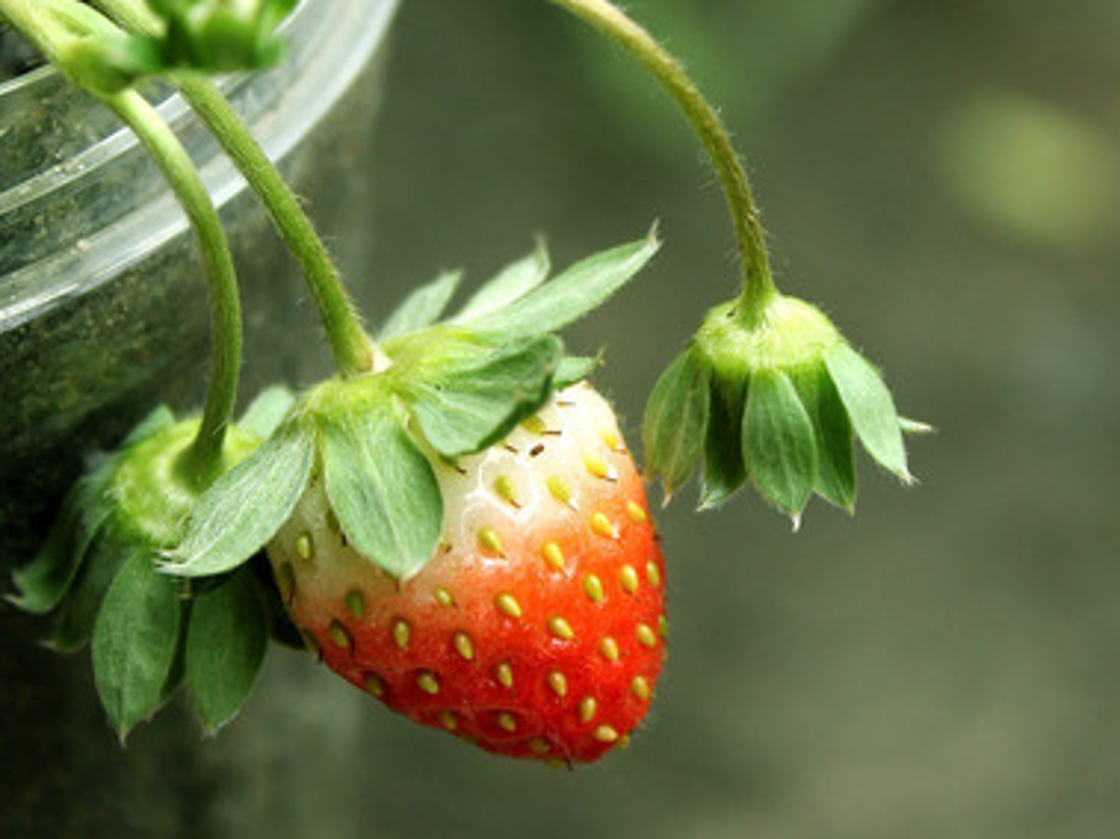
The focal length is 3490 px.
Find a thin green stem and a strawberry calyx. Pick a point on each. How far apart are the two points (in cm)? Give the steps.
Thin green stem: pixel (169, 163), depth: about 24.6 cm
Strawberry calyx: pixel (406, 418), depth: about 25.4 cm
Gap in the image plane: about 2.4 cm
Depth gap = 25.4 - 24.6 = 0.8 cm
Distance = sqrt(gap in the image plane^2 + depth gap^2) = sqrt(2.4^2 + 0.8^2) = 2.5 cm
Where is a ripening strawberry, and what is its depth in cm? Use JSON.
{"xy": [503, 595], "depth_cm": 26.4}
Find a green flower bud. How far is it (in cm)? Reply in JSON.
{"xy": [769, 409], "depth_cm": 26.1}
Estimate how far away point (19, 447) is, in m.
0.276
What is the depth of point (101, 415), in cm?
28.1
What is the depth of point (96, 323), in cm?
27.5
